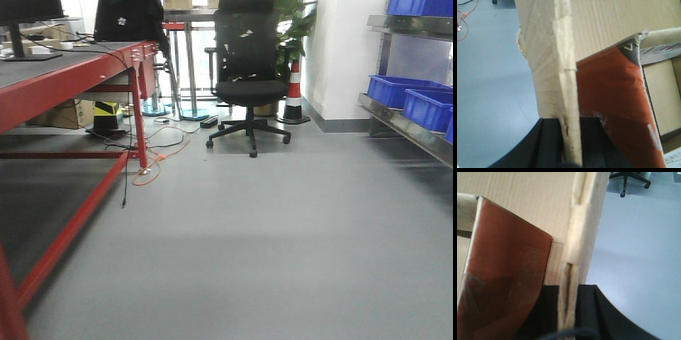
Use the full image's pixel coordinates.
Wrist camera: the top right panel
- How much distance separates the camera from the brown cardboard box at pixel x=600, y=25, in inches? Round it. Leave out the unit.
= 12
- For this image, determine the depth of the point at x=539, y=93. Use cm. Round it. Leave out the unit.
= 16
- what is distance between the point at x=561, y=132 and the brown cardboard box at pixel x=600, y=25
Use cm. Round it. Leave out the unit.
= 24
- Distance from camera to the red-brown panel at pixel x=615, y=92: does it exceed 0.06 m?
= Yes.
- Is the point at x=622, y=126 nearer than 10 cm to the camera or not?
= No.
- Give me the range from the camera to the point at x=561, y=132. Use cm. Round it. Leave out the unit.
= 9
